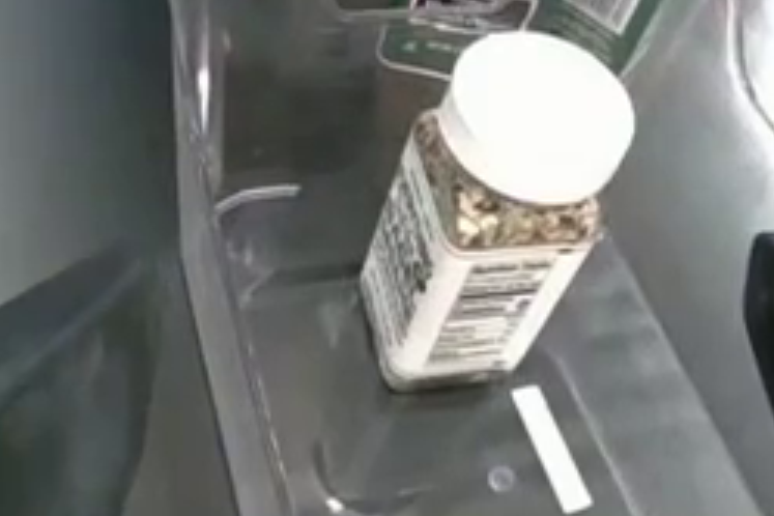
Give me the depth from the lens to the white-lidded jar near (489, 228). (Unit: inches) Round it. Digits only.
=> 10
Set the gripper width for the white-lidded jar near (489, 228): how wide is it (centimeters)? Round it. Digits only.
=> 5
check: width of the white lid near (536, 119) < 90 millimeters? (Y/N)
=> Y
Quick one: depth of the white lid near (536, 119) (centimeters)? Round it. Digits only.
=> 24
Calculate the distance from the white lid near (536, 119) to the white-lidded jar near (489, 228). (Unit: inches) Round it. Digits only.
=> 1
